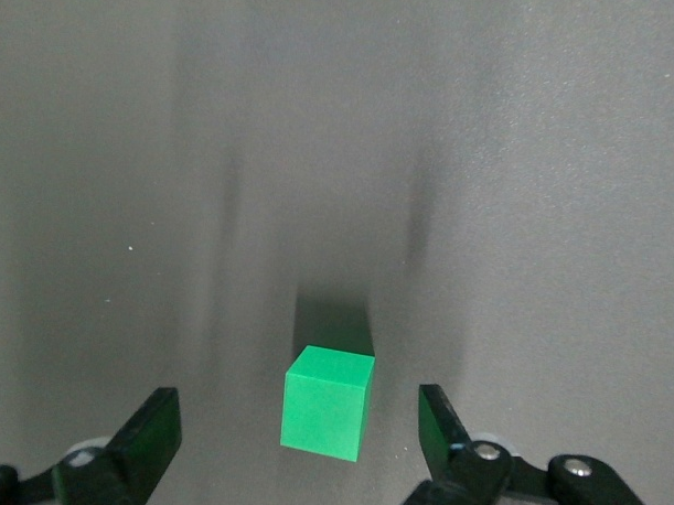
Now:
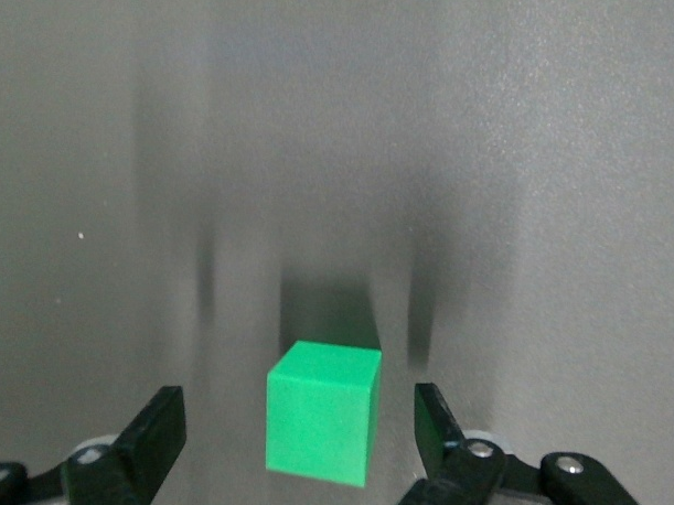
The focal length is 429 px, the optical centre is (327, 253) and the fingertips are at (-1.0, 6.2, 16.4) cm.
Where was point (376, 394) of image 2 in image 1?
[369, 391]
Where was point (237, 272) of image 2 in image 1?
[261, 287]
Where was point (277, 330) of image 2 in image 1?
[291, 336]
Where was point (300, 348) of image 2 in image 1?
[310, 352]
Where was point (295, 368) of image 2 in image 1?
[306, 368]
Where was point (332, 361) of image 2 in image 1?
[336, 363]
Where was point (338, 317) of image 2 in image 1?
[341, 327]
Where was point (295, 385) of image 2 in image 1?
[306, 382]
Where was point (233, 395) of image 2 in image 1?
[252, 387]
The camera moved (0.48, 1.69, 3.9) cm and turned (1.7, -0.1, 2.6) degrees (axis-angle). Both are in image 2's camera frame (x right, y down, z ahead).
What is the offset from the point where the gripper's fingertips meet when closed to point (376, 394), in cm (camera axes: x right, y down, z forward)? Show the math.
In image 1: (369, 391)
Lens distortion: small
With the camera's turn undone = (369, 391) rotated by (-1.7, 0.1, -2.6) degrees = (377, 403)
Parallax in y = 403 − 394 = 9 px, too small to triangulate
Estimated depth ≈ 15.9 cm
Right of the camera = (x − centre x) × depth ÷ focal length = (376 − 327) × 15.9 ÷ 429 = 1.8 cm
Down from the camera = (y − centre y) × depth ÷ focal length = (394 − 253) × 15.9 ÷ 429 = 5.2 cm
Offset = (right, down, depth) − fingertips = (1.8, 5.2, 15.9) − (-1.0, 6.2, 16.4) = (2.8, -1.0, -0.5) cm
Would closing now pinch that exact spot? maybe
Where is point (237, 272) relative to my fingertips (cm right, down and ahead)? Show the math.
In image 1: (261, 287)
Lens distortion: small
With the camera's turn undone = (261, 287) rotated by (-1.7, 0.1, -2.6) degrees = (263, 303)
Parallax in y = 303 − 272 = 31 px
Pixels from centre = 303 − 253 = 50 px
Depth = (focal length × move down − pixels from centre × move ahead) ÷ parallax = (429 × 1.69 − 50 × 3.9) ÷ 31 = (725.01 − 195) ÷ 31 = 530.01 ÷ 31 = 17.1 cm
Right of the camera = (x − centre x) × depth ÷ focal length = (237 − 327) × 17.1 ÷ 429 = -3.6 cm
Down from the camera = (y − centre y) × depth ÷ focal length = (272 − 253) × 17.1 ÷ 429 = 0.8 cm
Offset = (right, down, depth) − fingertips = (-3.6, 0.8, 17.1) − (-1.0, 6.2, 16.4) = (-2.6, -5.4, 0.7) cm
Would closing now pinch that exact spot? no
